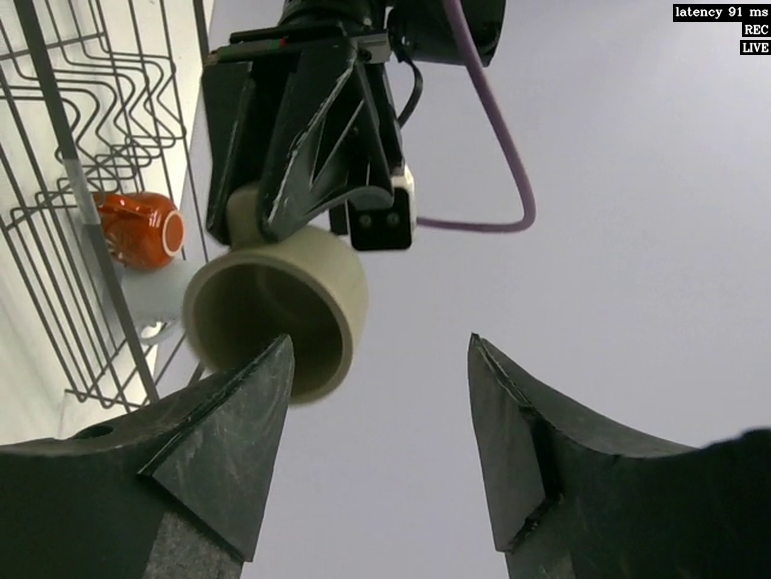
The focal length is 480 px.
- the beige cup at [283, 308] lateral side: Left
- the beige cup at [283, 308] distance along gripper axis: 46 mm
